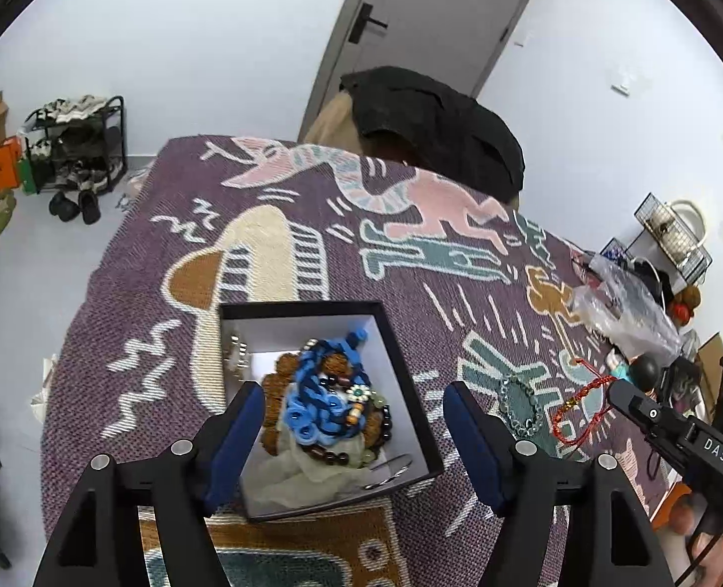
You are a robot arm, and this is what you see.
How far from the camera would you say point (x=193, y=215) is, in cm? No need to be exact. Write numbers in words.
twenty-seven centimetres
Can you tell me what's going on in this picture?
A two-fingered gripper is held over an open box of beads and blue cord on a patterned cloth, with a door, a draped dark garment and a shoe rack in the background.
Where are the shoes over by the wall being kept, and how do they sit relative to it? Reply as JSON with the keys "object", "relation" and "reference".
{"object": "shoes", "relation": "on", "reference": "black rack"}
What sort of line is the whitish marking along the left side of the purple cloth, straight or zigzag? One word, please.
Zigzag
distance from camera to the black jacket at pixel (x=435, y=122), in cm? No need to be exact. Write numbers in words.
fifty-eight centimetres
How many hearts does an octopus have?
An octopus has three hearts.
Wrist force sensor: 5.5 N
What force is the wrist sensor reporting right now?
The wrist sensor is reporting 5.5 N.
